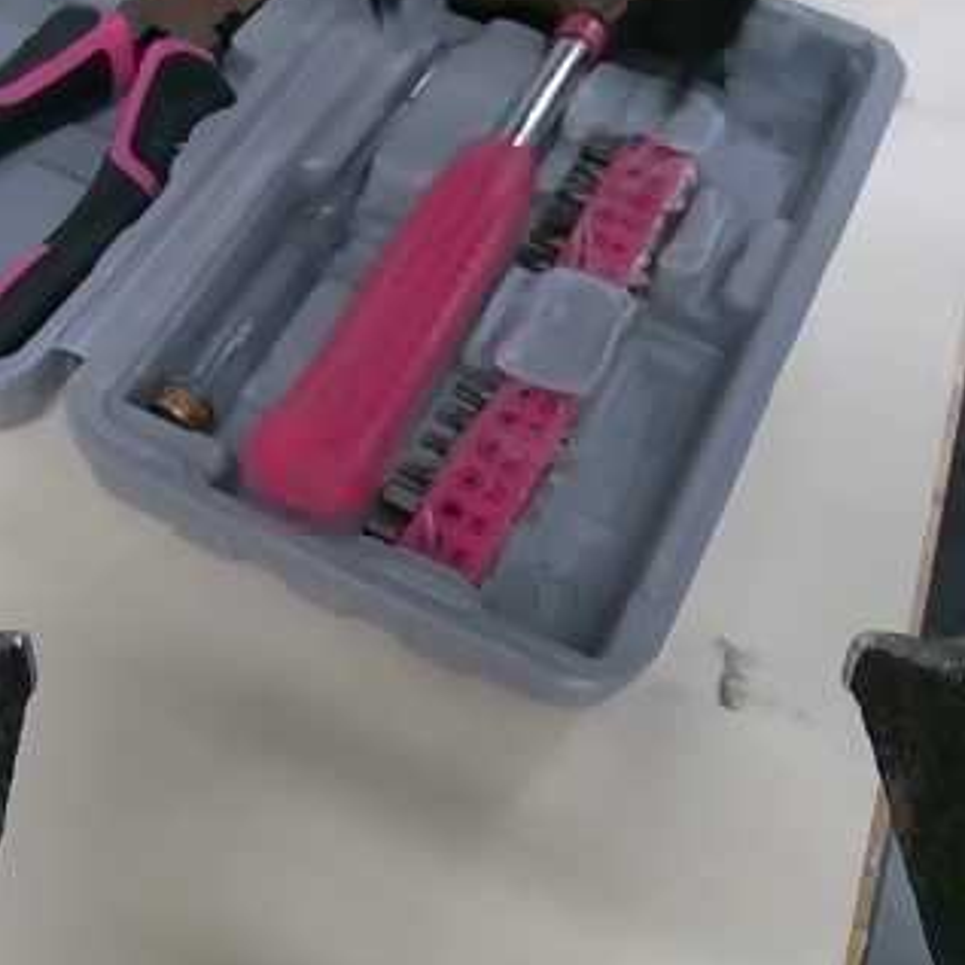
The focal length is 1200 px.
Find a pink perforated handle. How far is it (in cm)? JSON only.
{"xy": [318, 449], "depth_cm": 22.4}
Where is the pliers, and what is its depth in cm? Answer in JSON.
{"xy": [147, 53], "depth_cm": 27.3}
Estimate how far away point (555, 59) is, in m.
0.284
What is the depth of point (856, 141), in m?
0.280
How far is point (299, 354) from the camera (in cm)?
24.9
